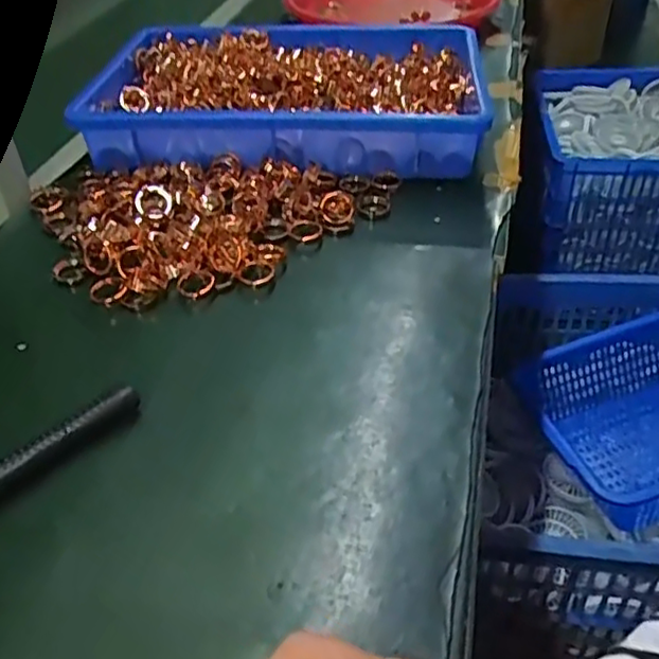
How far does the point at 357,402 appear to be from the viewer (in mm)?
419

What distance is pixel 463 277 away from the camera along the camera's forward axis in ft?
1.657

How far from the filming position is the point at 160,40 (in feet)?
2.321

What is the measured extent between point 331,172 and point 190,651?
0.405 meters

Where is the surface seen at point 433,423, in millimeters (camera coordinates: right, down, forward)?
(61, 55, 406)

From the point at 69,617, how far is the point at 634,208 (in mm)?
1327

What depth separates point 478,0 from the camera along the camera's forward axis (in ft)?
2.971

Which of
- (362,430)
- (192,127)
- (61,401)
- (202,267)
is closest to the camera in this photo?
(362,430)

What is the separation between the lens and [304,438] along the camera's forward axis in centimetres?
40.0

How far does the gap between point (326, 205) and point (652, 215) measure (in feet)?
3.470

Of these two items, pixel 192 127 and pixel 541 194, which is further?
pixel 541 194

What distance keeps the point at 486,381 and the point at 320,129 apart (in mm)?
265

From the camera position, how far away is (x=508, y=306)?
1.112 metres

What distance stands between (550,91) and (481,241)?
1140mm

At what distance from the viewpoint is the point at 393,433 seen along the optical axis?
0.402 metres

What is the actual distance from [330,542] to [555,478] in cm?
69.8

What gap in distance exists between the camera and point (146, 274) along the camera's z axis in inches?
19.52

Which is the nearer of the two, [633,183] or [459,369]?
[459,369]

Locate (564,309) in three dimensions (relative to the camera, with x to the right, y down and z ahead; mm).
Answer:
(369, -31, 1085)

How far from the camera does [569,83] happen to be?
1.543 metres

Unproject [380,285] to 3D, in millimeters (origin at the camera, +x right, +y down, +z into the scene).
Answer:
(37, -32, 501)

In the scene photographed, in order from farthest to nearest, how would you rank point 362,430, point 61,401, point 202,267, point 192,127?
point 61,401 → point 192,127 → point 202,267 → point 362,430

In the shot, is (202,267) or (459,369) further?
(202,267)
